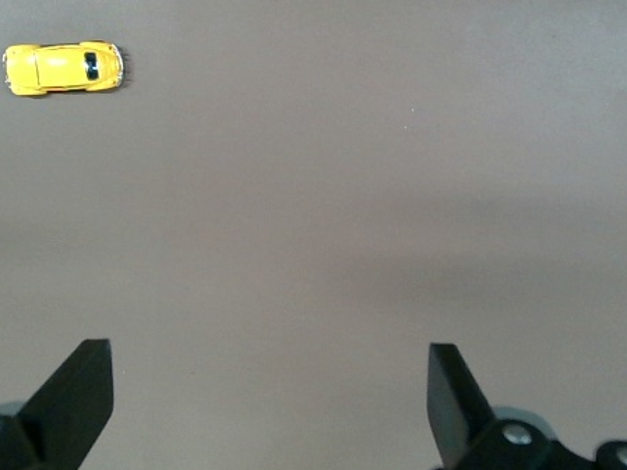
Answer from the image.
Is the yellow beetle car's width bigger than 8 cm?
no

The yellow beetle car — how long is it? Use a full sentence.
The span of the yellow beetle car along its longest direction is 10.6 cm.

